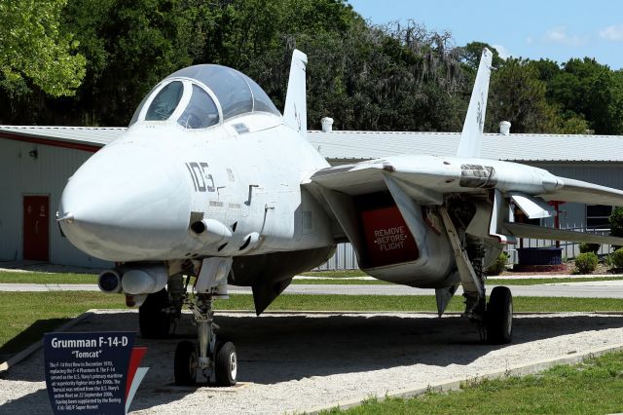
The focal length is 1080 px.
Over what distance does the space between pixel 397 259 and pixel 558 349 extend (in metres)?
2.37

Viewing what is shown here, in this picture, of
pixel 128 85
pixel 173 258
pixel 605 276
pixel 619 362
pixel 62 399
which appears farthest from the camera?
pixel 128 85

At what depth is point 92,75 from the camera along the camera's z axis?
48.8 m

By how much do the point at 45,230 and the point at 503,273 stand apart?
44.6ft

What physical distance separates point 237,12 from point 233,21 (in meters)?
1.15

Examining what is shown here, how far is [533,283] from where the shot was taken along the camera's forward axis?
90.6 feet

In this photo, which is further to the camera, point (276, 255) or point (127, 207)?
point (276, 255)

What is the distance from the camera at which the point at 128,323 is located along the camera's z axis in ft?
56.5

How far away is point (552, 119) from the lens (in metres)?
76.1

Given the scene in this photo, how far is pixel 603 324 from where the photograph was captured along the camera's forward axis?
642 inches

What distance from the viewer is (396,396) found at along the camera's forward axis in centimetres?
1006

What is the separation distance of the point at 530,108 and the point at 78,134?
1823 inches

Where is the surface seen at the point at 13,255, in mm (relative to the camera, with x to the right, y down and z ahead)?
(-9118, 1473, 32969)

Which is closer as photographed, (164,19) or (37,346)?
(37,346)

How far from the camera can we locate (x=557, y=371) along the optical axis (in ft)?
37.8

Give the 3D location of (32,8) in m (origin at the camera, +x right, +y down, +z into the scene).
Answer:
(-7.99, -5.71, 30.92)

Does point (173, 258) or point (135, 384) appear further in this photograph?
point (173, 258)

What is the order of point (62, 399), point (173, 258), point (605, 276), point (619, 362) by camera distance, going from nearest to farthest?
point (62, 399), point (173, 258), point (619, 362), point (605, 276)

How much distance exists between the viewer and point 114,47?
49.7m

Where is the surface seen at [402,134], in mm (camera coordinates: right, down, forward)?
(3377, -2691, 40031)

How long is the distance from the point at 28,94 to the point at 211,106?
39.0 metres

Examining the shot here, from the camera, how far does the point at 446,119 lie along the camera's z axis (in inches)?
2349

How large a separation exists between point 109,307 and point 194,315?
384 inches
